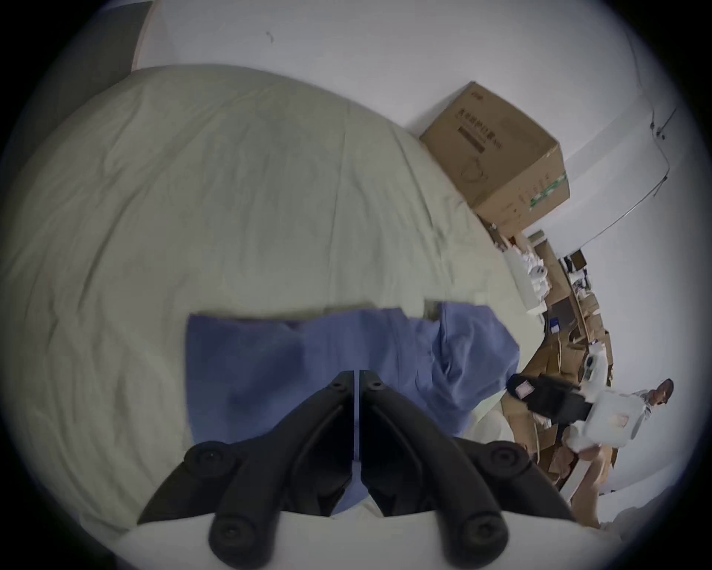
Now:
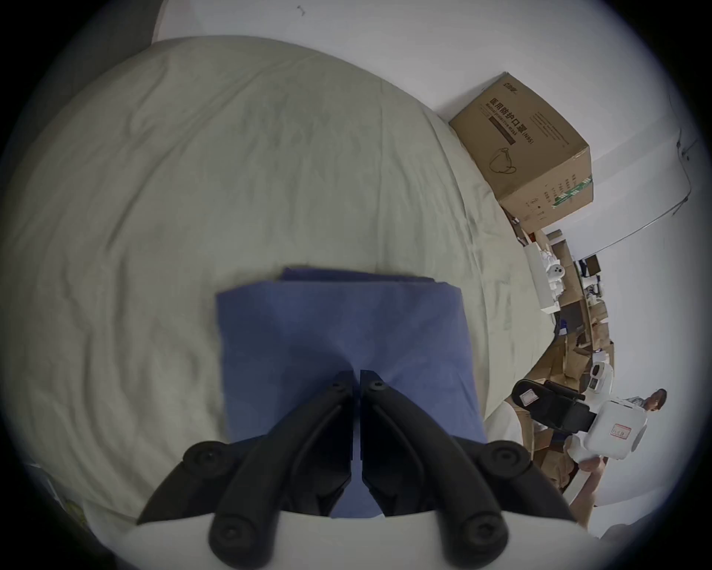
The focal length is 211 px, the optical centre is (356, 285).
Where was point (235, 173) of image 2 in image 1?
[193, 211]
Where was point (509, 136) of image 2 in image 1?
[478, 144]
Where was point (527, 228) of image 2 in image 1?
[505, 233]
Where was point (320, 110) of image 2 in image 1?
[280, 139]
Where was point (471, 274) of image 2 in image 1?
[439, 287]
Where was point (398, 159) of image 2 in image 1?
[358, 180]
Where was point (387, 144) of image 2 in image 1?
[347, 166]
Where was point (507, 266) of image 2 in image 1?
[483, 274]
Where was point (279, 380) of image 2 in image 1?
[233, 403]
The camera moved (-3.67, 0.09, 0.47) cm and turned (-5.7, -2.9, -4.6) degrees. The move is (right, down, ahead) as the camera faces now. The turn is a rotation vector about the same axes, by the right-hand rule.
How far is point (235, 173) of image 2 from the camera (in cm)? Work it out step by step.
Same point in image 1: (193, 211)
Lens distortion: too large to triangulate
Depth ≈ 15.9 cm
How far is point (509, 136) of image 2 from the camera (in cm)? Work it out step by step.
Same point in image 1: (478, 144)
Lens distortion: too large to triangulate
Depth ≈ 59.6 cm
